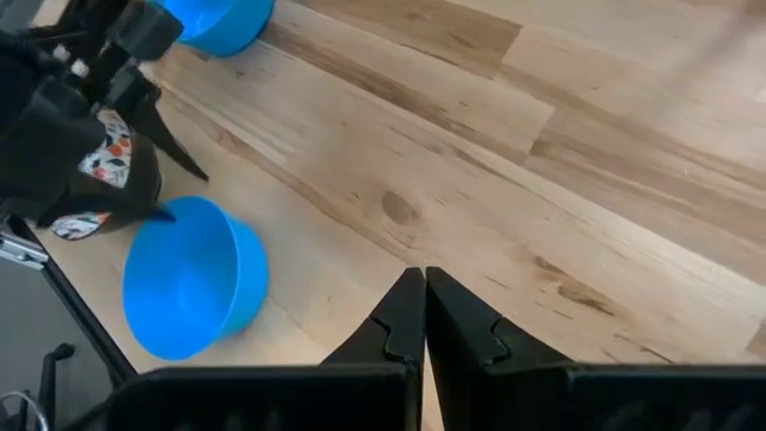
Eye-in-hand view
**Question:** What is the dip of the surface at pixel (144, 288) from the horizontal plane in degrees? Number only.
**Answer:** 76

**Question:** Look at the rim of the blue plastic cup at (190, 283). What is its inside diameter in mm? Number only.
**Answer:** 113

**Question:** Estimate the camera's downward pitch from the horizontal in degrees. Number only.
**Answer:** 64

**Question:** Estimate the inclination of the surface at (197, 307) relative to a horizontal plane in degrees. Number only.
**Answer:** 10

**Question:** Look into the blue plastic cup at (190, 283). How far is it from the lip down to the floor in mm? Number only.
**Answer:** 44

